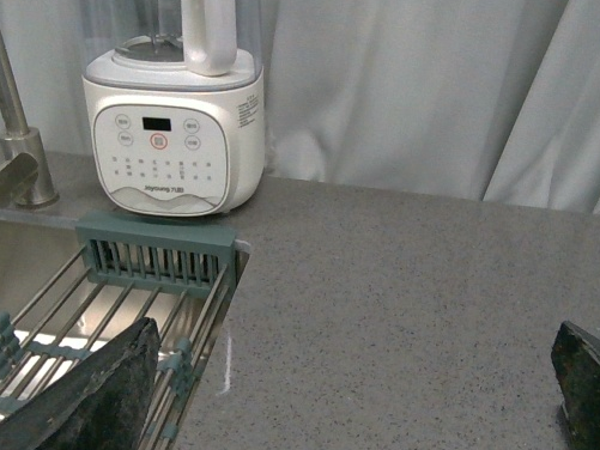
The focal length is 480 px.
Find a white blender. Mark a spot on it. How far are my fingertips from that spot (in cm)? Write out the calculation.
Where the fingertips would meet: at (354, 334), depth ~ 10.2 cm
White blender: at (175, 97), depth ~ 49.5 cm
Forward = object depth - fingertip depth = 49.5 - 10.2 = 39.3 cm
Right of the fingertips ~ -14.6 cm
Down from the fingertips ~ -17.4 cm
Total distance = sqrt(forward**2 + right**2 + down**2) = sqrt(39.3**2 + (-14.6)**2 + (-17.4)**2) = 45.4 cm
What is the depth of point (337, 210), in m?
0.651
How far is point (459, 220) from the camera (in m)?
0.649
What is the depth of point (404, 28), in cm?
59.5
